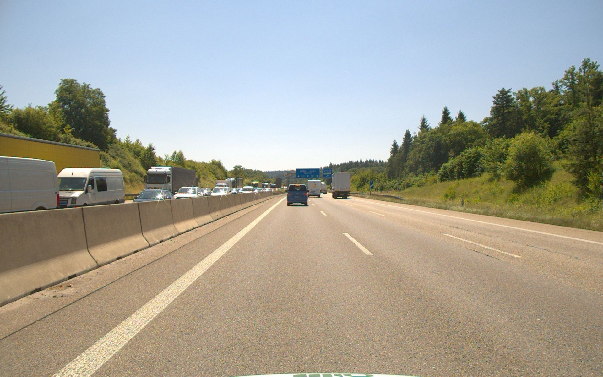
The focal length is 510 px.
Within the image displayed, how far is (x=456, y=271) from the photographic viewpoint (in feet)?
31.0

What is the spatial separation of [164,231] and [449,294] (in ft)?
33.1

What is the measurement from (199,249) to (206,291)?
5.14 metres

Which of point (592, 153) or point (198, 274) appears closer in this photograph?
point (198, 274)

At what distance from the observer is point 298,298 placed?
23.2ft

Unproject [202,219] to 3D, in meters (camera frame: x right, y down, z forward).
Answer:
(-4.42, 1.36, 21.58)

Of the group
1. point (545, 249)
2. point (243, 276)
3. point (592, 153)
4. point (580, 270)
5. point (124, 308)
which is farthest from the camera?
point (592, 153)

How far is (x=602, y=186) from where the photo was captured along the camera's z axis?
28210 mm

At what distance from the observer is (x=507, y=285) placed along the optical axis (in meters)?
8.08

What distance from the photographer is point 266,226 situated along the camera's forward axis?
20512 millimetres

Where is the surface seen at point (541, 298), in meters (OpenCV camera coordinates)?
(3.33, 1.53, 7.17)

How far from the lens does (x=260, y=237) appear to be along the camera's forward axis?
15767 millimetres

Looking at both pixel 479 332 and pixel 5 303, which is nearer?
pixel 479 332

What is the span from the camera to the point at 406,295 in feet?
23.8

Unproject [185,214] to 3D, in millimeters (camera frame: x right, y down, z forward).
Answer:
(-4456, 1018, 18634)

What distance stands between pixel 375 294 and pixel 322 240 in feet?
26.0

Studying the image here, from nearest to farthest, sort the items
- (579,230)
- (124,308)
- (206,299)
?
(124,308) → (206,299) → (579,230)

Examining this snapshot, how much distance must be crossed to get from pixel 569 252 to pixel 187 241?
399 inches

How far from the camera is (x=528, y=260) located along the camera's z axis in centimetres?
1108

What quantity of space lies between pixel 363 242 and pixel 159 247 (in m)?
5.61

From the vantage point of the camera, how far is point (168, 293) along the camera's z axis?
24.1ft

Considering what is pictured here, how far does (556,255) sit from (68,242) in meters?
10.6

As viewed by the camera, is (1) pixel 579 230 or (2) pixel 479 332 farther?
(1) pixel 579 230
